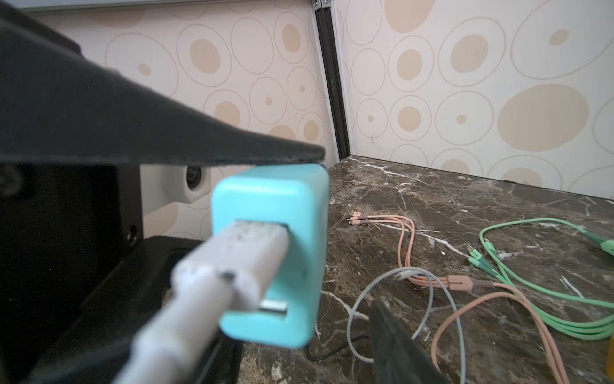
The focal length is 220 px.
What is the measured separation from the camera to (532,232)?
0.976 feet

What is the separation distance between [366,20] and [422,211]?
0.434 meters

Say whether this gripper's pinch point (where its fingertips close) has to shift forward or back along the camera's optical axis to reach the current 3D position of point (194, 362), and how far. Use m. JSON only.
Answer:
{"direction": "back", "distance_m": 0.064}

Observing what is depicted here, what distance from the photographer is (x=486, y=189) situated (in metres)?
0.393

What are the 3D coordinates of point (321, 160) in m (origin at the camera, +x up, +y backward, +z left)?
(0.010, -0.082, -0.006)

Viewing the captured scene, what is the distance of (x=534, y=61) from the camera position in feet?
1.118

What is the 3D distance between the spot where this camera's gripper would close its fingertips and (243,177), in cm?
7.0

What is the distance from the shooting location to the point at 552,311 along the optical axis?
21.8cm

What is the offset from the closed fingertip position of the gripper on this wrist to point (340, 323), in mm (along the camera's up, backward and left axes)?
(-100, -164, -42)

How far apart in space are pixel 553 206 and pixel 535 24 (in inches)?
10.24

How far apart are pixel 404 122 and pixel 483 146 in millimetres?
173

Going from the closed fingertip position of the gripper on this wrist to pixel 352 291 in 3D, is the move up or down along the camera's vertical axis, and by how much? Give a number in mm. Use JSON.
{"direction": "down", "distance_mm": 78}

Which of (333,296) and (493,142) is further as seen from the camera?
(493,142)

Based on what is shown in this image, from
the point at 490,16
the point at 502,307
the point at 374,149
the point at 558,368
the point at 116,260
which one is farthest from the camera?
the point at 374,149

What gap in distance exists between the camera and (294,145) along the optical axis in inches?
2.88

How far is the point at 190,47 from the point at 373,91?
435 millimetres

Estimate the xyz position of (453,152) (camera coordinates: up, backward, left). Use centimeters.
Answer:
(7.7, -48.7, -33.2)

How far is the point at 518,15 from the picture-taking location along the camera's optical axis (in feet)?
1.096

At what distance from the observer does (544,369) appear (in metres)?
0.185

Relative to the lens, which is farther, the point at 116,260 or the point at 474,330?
the point at 474,330

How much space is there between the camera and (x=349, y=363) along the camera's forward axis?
22.3 centimetres

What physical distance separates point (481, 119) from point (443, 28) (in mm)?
181

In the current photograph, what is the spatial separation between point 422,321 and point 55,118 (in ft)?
0.980

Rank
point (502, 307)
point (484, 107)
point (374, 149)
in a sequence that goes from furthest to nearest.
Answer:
point (374, 149), point (484, 107), point (502, 307)

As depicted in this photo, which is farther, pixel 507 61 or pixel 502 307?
pixel 507 61

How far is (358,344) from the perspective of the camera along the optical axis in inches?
9.24

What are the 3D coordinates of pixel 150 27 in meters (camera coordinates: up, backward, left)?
(0.266, -0.377, 0.274)
